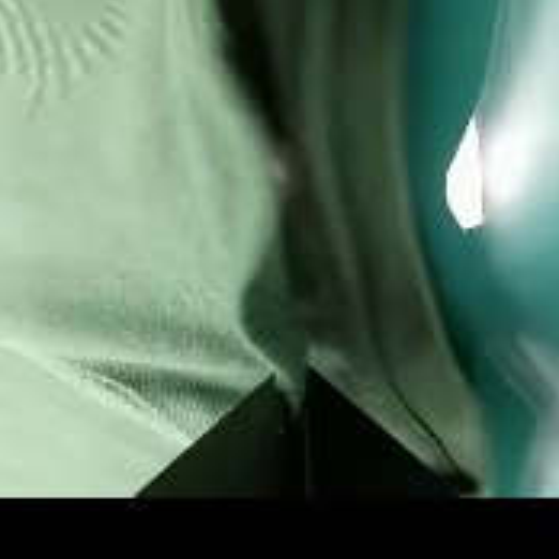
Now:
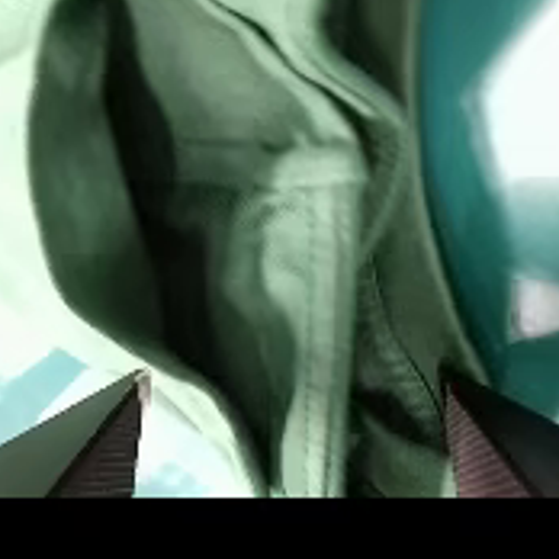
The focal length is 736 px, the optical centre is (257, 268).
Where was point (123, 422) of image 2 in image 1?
on the gripper
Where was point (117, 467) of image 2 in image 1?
on the gripper
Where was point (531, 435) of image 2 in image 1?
on the gripper
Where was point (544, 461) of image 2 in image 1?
on the gripper
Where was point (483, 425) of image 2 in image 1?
on the gripper
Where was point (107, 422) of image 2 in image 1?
on the gripper
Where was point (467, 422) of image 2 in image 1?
on the gripper
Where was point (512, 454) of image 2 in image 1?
on the gripper
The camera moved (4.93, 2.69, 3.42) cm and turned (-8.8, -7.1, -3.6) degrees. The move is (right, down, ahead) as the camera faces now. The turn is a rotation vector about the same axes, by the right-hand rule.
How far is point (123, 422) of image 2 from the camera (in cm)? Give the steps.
Match in image 1: it moves with the camera, so can't triangulate
Estimated depth ≈ 17.3 cm
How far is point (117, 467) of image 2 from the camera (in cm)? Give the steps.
Match in image 1: it moves with the camera, so can't triangulate
Estimated depth ≈ 17.1 cm
